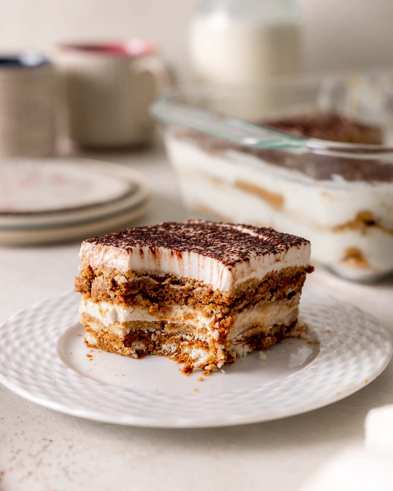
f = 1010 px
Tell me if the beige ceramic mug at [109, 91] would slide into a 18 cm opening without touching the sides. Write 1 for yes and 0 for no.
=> 1
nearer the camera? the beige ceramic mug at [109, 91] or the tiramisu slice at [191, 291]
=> The tiramisu slice is in front.
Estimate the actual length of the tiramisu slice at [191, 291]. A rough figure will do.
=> I'd say 11 cm.
